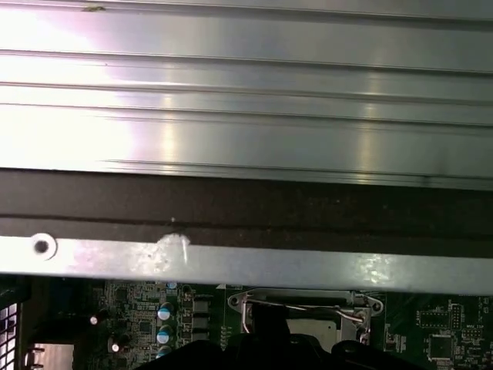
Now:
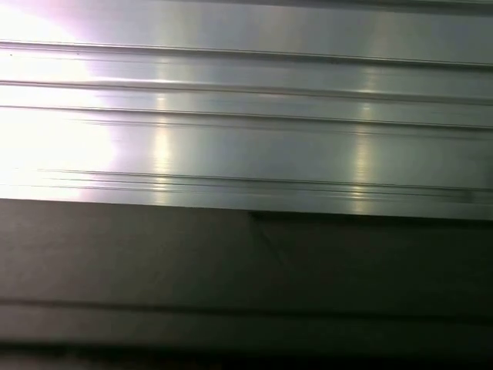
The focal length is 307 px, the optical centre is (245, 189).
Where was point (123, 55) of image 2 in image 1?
[202, 64]
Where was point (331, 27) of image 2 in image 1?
[379, 42]
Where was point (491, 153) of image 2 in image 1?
out of view
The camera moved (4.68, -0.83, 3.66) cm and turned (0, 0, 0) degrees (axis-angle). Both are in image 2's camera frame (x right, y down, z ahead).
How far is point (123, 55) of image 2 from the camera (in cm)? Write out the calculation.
In image 1: (202, 64)
Lens distortion: small
Corrected for the turn = (202, 64) rotated by (0, 0, 0) degrees = (202, 64)
Parallax in x = 202 - 123 = 79 px
Pixels from centre = 202 - 245 = -43 px
Depth = (focal length * move right - pixels from centre * move ahead) / parallax = (307 * 4.68 - (-43) * 3.66) / 79 = (1436.76 - (-157.38)) / 79 = 1594.14 / 79 = 20.2 cm
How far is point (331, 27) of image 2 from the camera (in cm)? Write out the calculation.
In image 1: (379, 42)
Lens distortion: small
Corrected for the turn = (379, 42) rotated by (0, 0, 0) degrees = (379, 42)
Parallax in x = 379 - 331 = 48 px
Pixels from centre = 379 - 245 = 134 px
Depth = (focal length * move right - pixels from centre * move ahead) / parallax = (307 * 4.68 - 134 * 3.66) / 48 = (1436.76 - 490.44) / 48 = 946.32 / 48 = 19.7 cm
